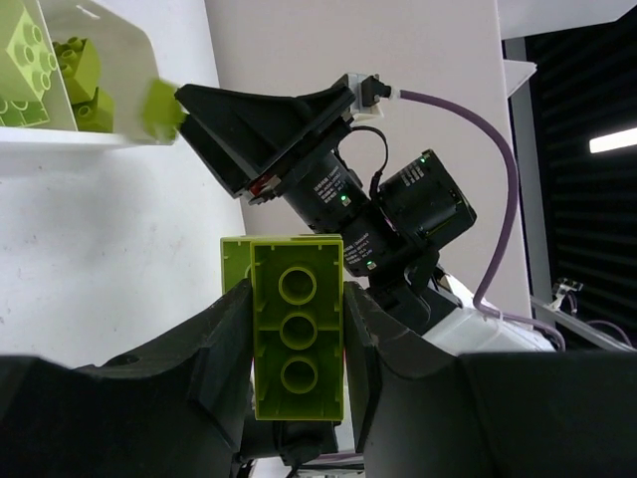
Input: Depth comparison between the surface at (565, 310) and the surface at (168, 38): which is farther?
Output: Between the surface at (565, 310) and the surface at (168, 38), the object deeper in the scene is the surface at (565, 310).
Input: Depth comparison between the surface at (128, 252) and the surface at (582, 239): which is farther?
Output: Between the surface at (128, 252) and the surface at (582, 239), the object deeper in the scene is the surface at (582, 239).
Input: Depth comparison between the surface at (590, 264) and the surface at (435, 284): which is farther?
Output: Between the surface at (590, 264) and the surface at (435, 284), the object deeper in the scene is the surface at (590, 264).
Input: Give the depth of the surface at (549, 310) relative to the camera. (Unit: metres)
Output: Looking through the camera, the surface at (549, 310) is about 1.5 m away.
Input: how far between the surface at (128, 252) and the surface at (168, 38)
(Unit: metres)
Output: From the surface at (128, 252) to the surface at (168, 38) it is 0.3 m.
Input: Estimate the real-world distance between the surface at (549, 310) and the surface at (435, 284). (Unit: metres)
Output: Taking depth into account, the surface at (549, 310) and the surface at (435, 284) are 1.5 m apart.
